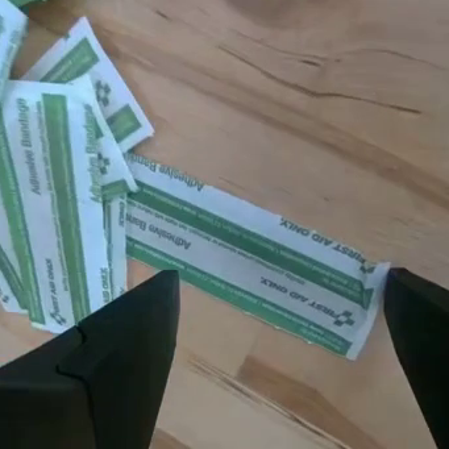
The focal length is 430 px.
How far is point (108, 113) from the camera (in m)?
0.117
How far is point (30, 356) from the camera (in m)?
0.064
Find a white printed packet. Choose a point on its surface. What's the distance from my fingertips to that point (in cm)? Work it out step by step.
Where the fingertips would meet: at (288, 285), depth ~ 10.9 cm
White printed packet: at (299, 279), depth ~ 12.4 cm
Forward = object depth - fingertip depth = 12.4 - 10.9 = 1.5 cm
Right of the fingertips ~ 0.5 cm
Down from the fingertips ~ 0.1 cm
Total distance = sqrt(forward**2 + right**2 + down**2) = sqrt(1.5**2 + 0.5**2 + 0.1**2) = 1.6 cm
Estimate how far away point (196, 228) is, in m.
0.127
